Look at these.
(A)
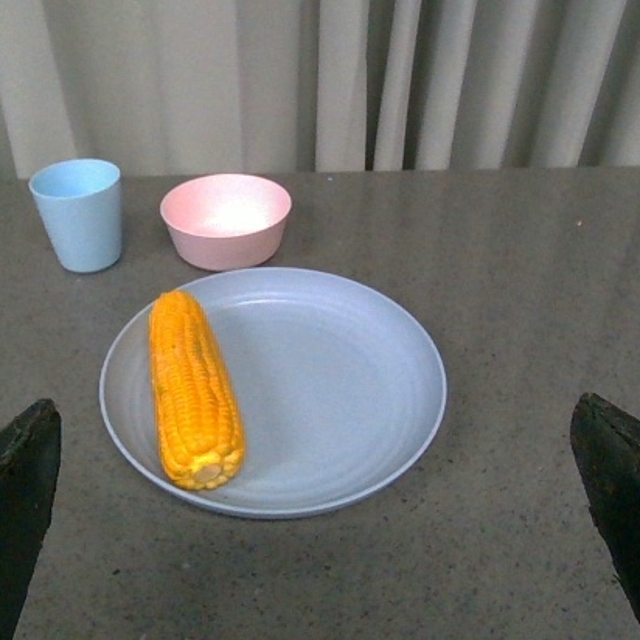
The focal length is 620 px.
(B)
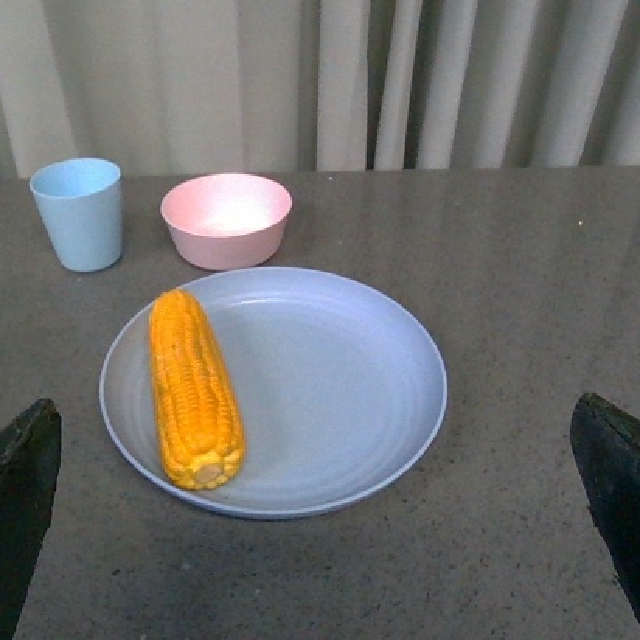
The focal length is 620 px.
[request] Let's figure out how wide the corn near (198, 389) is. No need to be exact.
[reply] ~0.05 meters
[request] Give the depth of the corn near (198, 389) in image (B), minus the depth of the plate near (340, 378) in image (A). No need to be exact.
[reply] -0.07 meters
